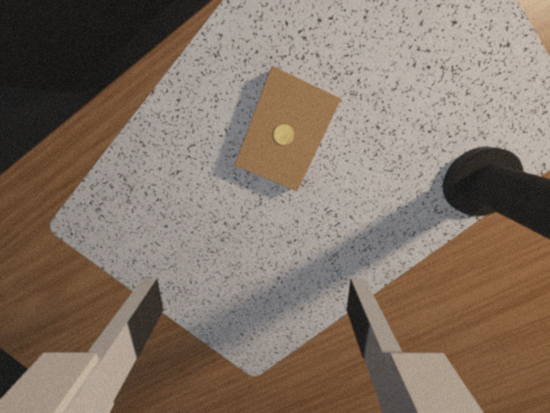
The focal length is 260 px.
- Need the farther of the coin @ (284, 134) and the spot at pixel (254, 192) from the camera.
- the spot at pixel (254, 192)
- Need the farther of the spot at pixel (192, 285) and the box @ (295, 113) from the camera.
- the spot at pixel (192, 285)
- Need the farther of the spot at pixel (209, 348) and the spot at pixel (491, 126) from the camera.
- the spot at pixel (209, 348)
